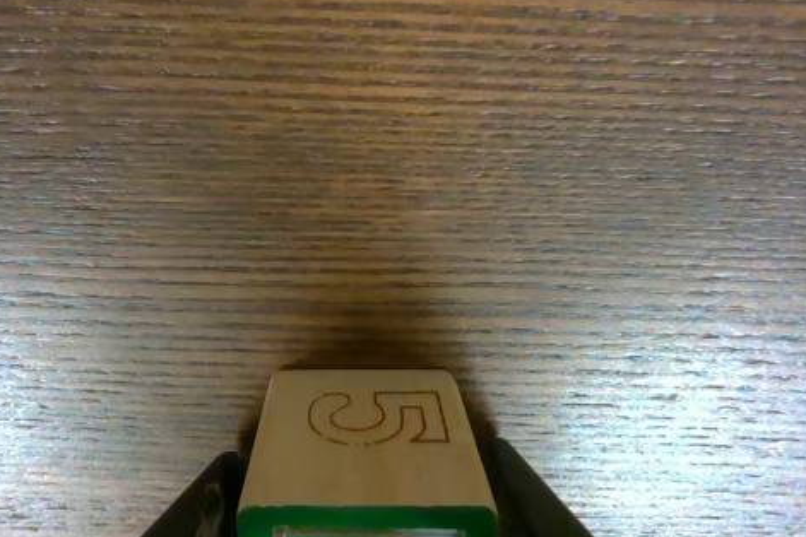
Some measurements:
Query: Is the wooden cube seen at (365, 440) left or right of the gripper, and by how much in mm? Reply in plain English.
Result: The horizontal offset in the image from the tool tip to the wooden cube seen at (365, 440) is 4 millimeters right.
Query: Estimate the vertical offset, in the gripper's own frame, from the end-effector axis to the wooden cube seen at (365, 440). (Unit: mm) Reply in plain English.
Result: In the tool frame, the up-or-down offset from the tool line to the wooden cube seen at (365, 440) is 19 millimeters up.
